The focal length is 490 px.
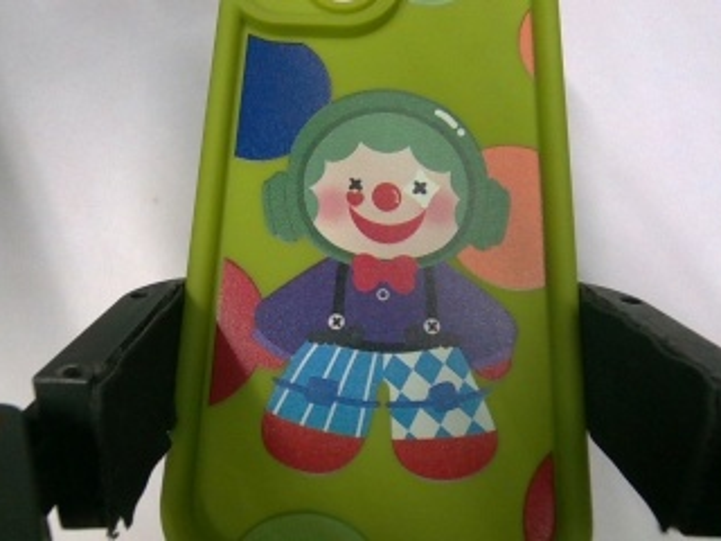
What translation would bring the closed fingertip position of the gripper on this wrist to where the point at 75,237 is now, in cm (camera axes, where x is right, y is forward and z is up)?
(-8.4, 2.5, 1.6)

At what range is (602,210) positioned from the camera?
0.500ft

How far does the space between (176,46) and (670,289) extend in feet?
0.558

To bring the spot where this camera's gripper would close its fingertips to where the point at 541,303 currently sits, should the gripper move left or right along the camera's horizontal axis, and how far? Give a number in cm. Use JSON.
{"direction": "right", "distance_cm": 3.0}

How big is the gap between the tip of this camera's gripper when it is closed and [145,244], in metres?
0.070

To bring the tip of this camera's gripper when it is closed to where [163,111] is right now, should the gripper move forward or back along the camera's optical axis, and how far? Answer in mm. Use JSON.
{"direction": "forward", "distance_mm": 38}

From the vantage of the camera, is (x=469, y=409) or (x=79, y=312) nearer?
(x=469, y=409)

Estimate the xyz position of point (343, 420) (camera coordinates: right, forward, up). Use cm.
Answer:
(-0.3, 8.1, -2.5)

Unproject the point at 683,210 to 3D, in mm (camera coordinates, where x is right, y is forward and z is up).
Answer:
(98, 155, 18)

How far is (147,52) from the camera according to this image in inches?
6.13

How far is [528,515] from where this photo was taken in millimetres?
80

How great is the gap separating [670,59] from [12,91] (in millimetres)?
216

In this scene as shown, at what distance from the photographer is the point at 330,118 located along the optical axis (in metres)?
0.091

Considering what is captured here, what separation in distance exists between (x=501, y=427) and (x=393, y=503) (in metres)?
0.022

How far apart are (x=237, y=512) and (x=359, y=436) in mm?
24

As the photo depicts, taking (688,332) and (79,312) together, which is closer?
(688,332)

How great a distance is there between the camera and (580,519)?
0.260 ft

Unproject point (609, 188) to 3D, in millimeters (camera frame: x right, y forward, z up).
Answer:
(76, 155, 25)

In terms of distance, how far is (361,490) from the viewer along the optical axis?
8.0 centimetres

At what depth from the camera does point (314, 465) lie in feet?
0.263

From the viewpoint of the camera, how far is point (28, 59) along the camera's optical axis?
0.152 meters

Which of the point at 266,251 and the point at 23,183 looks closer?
the point at 266,251

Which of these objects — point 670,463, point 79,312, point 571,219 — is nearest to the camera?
point 670,463

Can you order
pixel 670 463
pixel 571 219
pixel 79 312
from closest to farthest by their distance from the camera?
pixel 670 463
pixel 571 219
pixel 79 312

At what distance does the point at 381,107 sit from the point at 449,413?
56 millimetres

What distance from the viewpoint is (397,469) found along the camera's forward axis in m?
0.081

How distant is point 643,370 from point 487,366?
0.073ft
